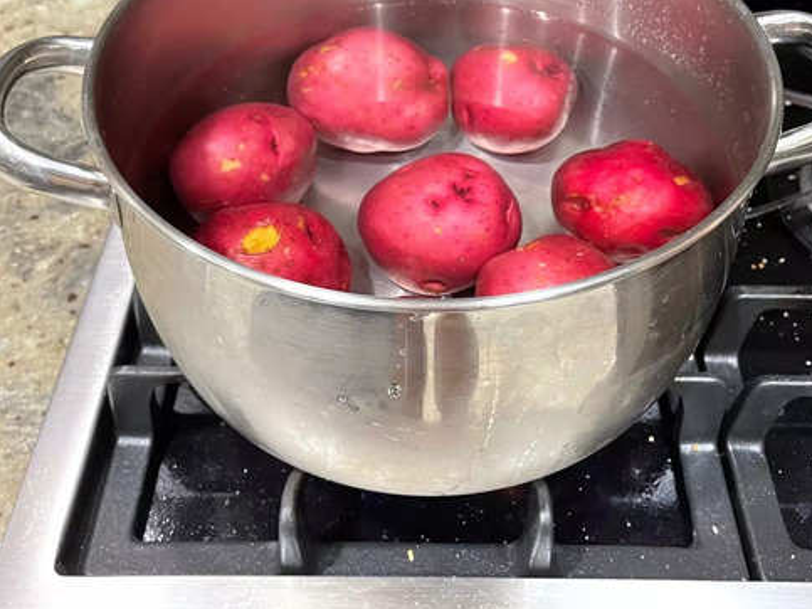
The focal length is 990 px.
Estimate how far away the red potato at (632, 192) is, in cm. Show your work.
Opposite edges: (551, 201), (712, 201)
Actual size ≈ 8.7 cm
Size in pixels = 712 − 551 = 161 px
Distance from the camera = focal length × actual size / size in pixels = 990 × 8.7 / 161 = 53.5 cm
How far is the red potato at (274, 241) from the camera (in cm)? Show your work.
Opposite edges: (200, 228), (352, 267)
Actual size ≈ 7.7 cm
Size in pixels = √((352 − 200)² + (267 − 228)²) = 157 px
Distance from the camera = focal length × actual size / size in pixels = 990 × 7.7 / 157 = 48.6 cm
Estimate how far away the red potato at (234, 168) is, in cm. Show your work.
Opposite edges: (169, 161), (315, 161)
Actual size ≈ 8.2 cm
Size in pixels = 315 − 169 = 146 px
Distance from the camera = focal length × actual size / size in pixels = 990 × 8.2 / 146 = 55.6 cm
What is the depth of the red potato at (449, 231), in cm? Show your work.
Opposite edges: (356, 223), (522, 223)
Actual size ≈ 8.6 cm
Size in pixels = 522 − 356 = 166 px
Distance from the camera = focal length × actual size / size in pixels = 990 × 8.6 / 166 = 51.3 cm
